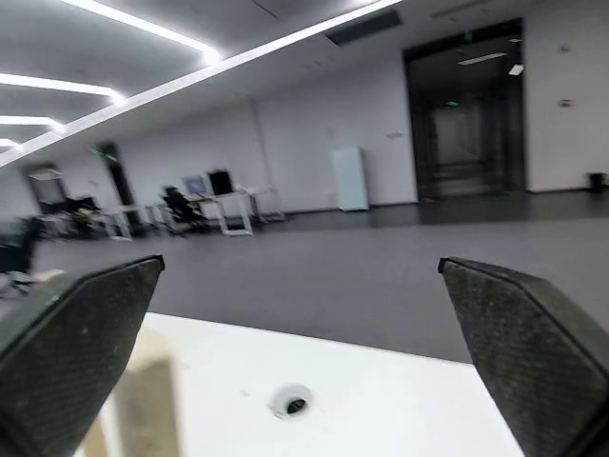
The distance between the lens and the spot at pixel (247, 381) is 414mm.
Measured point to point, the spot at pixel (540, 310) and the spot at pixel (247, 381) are 415mm apart.
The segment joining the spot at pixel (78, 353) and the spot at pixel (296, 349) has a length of 427mm.
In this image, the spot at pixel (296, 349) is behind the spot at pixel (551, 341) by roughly 406mm.
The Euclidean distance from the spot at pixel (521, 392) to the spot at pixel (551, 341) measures 16mm.
